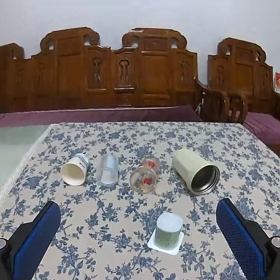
- The white paper cup at (74, 169) width (m)?
- 0.090 m wide.
- What's the range from the camera to the floral tablecloth at (107, 274) (m)?
- Estimated at 0.295 m.
- Straight-line distance, the small green cup at (168, 231) to the carved wooden sofa at (107, 79) (m)?
- Looks like 1.392 m.
- Please report the distance between the lens and the white paper cup at (74, 169). [m]
- Looks like 0.505 m.
